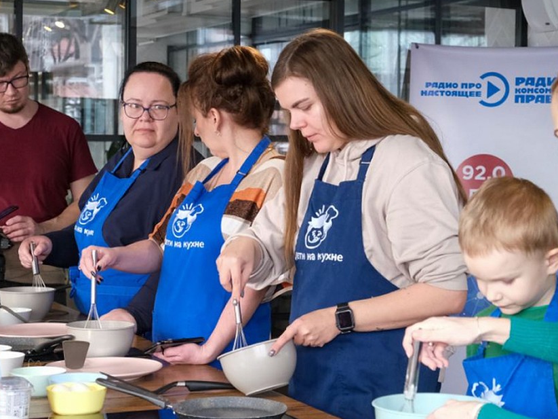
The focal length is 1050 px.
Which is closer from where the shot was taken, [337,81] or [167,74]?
[337,81]

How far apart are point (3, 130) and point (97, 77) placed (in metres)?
0.93

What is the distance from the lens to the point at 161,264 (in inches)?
135

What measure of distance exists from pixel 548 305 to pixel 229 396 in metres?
0.67

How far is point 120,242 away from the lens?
3.64 meters

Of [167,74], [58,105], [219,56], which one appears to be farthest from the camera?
[58,105]

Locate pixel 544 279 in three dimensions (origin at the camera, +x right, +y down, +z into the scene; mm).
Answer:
(511, 134, 2014)

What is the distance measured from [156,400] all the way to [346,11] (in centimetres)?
430

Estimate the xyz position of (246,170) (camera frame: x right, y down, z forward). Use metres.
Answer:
(-0.10, -0.12, 3.15)

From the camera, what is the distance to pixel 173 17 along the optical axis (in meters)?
5.74

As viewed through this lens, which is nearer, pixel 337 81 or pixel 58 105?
pixel 337 81

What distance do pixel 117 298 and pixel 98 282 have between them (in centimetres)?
10

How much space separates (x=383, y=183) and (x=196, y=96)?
0.86 metres

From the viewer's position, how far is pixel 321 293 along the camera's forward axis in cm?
264

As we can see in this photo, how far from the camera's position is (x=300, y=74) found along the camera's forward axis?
264 cm

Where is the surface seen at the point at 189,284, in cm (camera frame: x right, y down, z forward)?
(-27, 22, 315)

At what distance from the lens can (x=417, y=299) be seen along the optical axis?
2.44m

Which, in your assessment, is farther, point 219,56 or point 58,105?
point 58,105

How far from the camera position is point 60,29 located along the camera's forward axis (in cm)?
558

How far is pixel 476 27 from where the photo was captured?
21.4 feet

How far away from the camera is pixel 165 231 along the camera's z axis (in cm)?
343

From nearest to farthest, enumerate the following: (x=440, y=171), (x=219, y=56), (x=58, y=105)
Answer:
(x=440, y=171) < (x=219, y=56) < (x=58, y=105)

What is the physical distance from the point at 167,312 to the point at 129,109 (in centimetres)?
80
